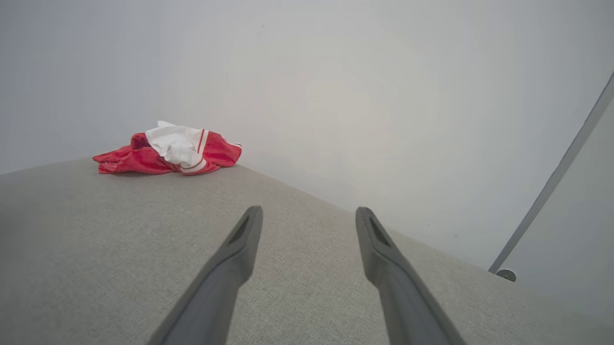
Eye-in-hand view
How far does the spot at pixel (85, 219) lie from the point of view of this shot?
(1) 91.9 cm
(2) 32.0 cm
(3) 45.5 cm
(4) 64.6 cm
2

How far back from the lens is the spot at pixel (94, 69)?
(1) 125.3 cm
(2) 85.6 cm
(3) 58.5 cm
2

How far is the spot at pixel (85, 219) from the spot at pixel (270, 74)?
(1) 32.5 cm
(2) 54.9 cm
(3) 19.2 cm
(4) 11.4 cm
2

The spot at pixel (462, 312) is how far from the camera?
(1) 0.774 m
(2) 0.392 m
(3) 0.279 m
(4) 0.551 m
3

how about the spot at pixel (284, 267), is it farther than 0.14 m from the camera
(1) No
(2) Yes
2

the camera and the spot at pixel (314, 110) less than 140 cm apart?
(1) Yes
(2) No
1

